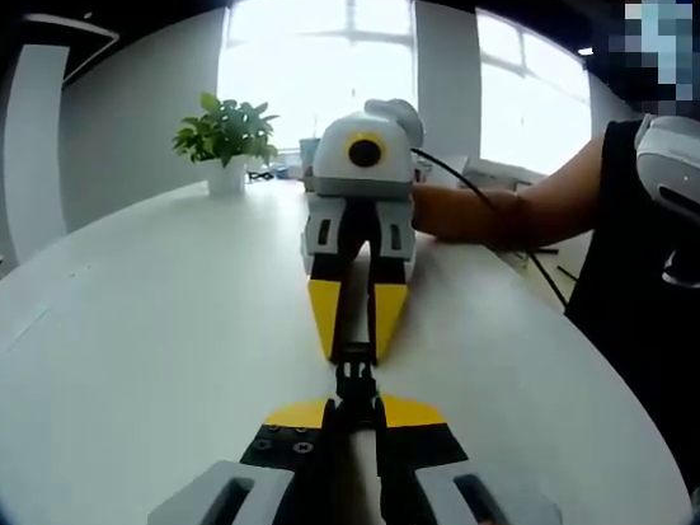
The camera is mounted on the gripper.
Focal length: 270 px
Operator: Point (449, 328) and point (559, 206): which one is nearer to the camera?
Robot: Looking at point (449, 328) and point (559, 206), the camera sits closer to point (449, 328).
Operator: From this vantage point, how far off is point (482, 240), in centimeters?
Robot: Measured from the camera, point (482, 240) is 36.0 cm away.
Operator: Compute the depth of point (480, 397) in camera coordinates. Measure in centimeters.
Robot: Looking through the camera, point (480, 397) is about 13.0 cm away.
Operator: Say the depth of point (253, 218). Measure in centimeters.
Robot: From the viewpoint of this photo, point (253, 218) is 49.8 cm away.
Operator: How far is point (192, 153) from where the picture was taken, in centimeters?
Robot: Seen from the camera, point (192, 153) lies at a depth of 76.2 cm.
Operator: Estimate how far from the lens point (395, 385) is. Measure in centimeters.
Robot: Point (395, 385) sits 14.4 cm from the camera.
